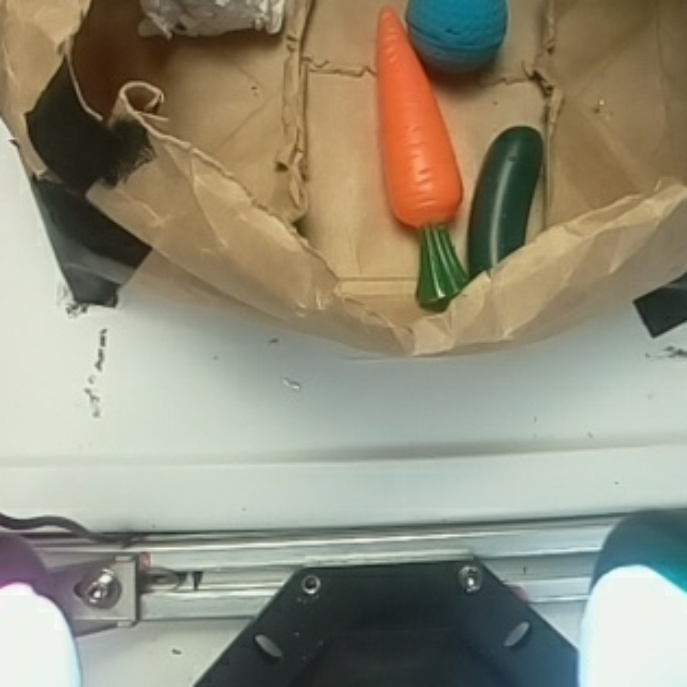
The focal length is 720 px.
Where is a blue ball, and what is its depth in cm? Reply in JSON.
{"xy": [459, 16], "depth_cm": 27.4}
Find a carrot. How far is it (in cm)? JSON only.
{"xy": [415, 121], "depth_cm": 28.5}
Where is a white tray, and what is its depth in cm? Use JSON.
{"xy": [402, 426], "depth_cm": 29.2}
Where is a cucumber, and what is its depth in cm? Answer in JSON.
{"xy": [504, 201], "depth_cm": 28.2}
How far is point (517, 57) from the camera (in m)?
0.303
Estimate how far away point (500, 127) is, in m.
0.301
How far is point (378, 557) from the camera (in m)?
0.286
